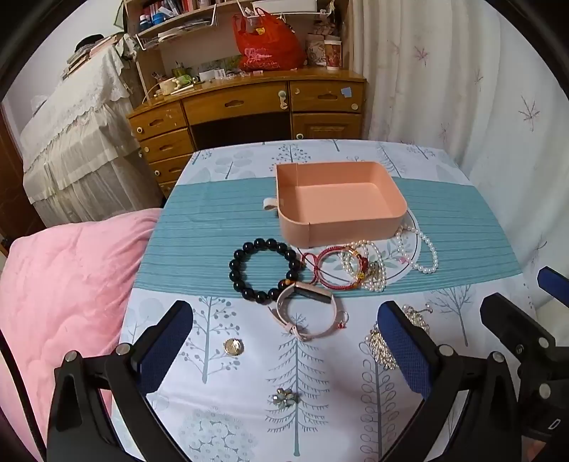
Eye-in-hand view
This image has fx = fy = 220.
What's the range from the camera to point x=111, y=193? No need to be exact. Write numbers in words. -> One hundred three centimetres.
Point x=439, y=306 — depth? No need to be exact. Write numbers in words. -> Twenty-two centimetres.
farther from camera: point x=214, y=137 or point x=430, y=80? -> Point x=214, y=137.
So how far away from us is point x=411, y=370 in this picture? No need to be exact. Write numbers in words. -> Seven centimetres.
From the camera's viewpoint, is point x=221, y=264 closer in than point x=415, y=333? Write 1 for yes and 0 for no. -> 0
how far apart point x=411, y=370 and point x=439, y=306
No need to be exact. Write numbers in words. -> Twenty-one centimetres.
